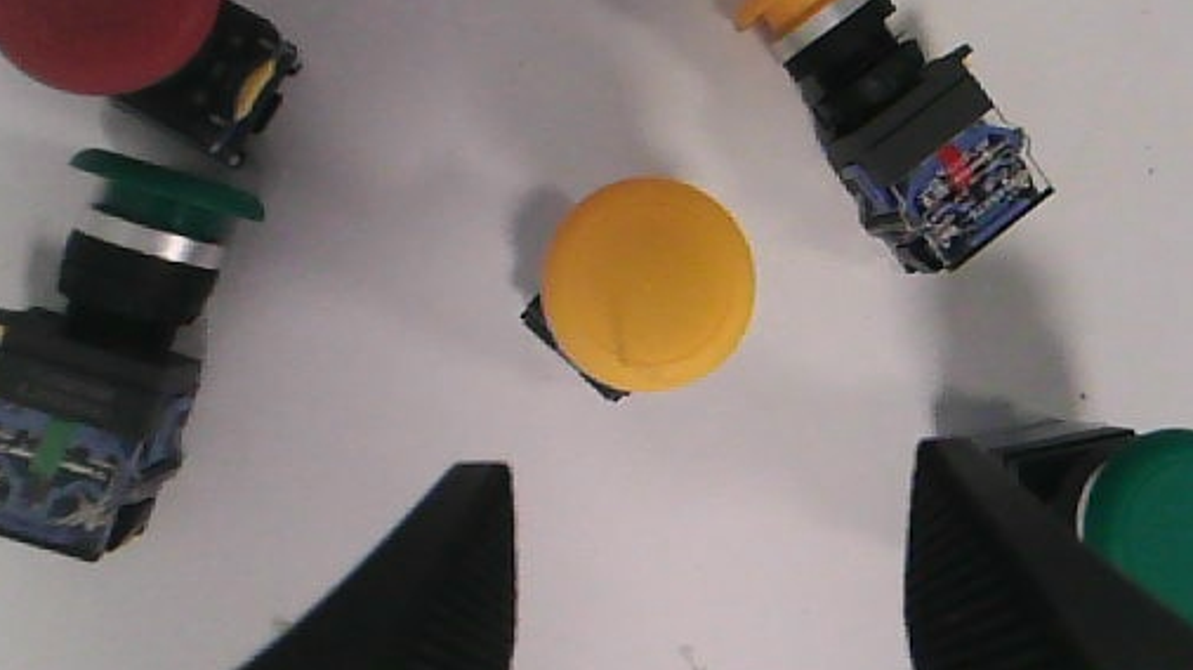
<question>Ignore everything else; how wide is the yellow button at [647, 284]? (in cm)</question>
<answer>3.8 centimeters</answer>
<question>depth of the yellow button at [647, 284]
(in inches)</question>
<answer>8.3 inches</answer>
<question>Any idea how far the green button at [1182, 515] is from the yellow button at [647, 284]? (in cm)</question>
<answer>11.7 centimeters</answer>
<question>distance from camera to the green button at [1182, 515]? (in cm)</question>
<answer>23.1 centimeters</answer>
